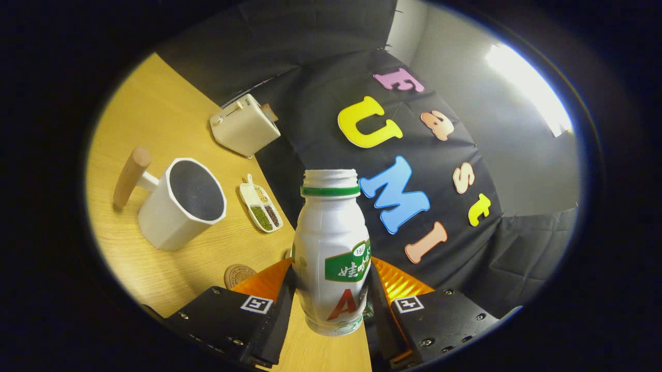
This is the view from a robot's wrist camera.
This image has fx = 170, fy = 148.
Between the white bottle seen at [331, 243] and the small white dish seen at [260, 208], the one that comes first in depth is the white bottle.
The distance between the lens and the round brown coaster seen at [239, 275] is 19.8 centimeters.
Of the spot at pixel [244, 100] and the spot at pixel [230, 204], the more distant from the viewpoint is the spot at pixel [244, 100].
